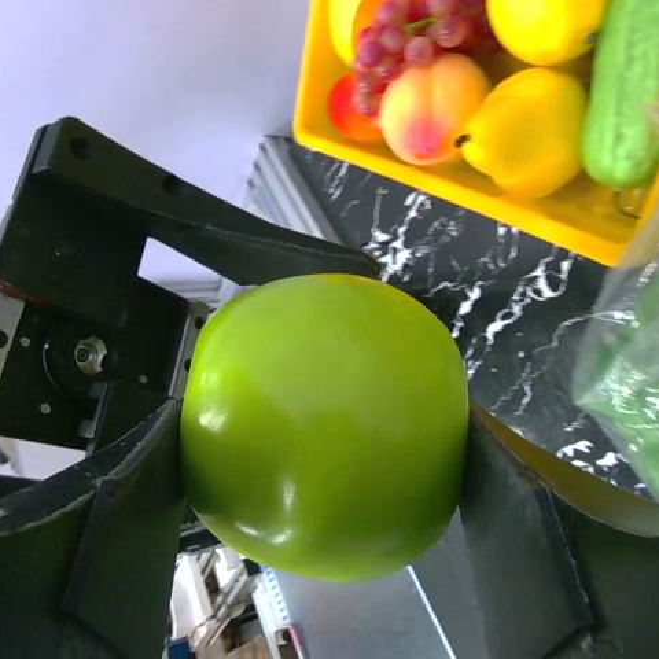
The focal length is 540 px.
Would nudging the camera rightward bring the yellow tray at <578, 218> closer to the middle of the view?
yes
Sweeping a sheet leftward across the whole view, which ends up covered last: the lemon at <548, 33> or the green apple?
the green apple
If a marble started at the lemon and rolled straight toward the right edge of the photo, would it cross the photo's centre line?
no
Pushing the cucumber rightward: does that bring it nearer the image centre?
no
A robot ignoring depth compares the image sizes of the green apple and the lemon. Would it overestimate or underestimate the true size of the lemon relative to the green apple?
underestimate
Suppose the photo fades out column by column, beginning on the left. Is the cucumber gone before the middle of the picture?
no
